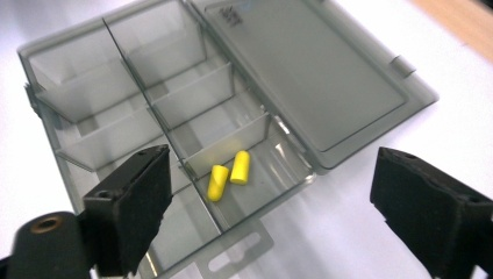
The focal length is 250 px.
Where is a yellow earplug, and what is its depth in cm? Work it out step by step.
Location: (240, 171)
Edge pixels: (238, 184), (244, 151)
Span in the image = √((244 - 238)² + (184 - 151)²) = 34 px
True span ≈ 2.5 cm
Distance = focal length × true span / span in the image = 250 × 2.5 / 34 = 18.4 cm
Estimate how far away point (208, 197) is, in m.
0.18
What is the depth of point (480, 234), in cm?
6.2
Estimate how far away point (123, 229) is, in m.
0.06
